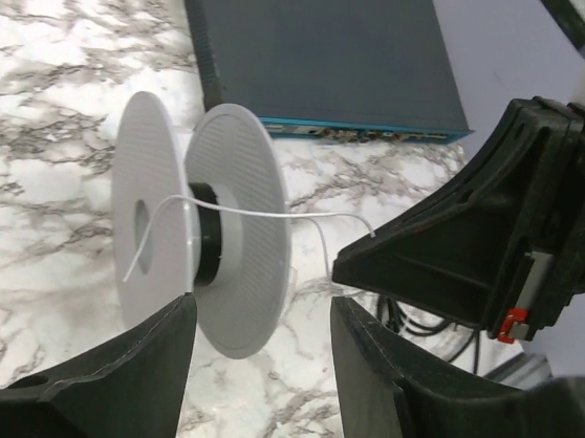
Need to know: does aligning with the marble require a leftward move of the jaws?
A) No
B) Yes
B
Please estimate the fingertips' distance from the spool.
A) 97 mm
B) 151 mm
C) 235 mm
B
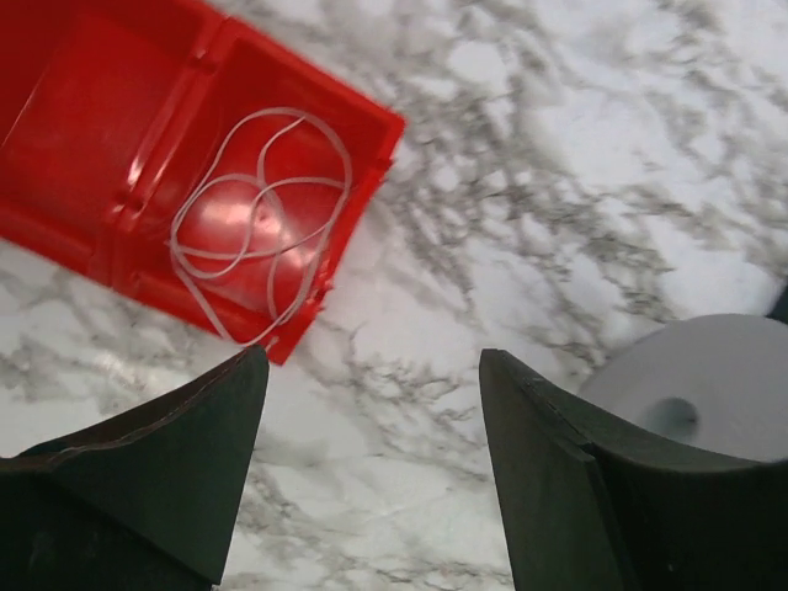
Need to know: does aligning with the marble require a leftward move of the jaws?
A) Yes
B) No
B
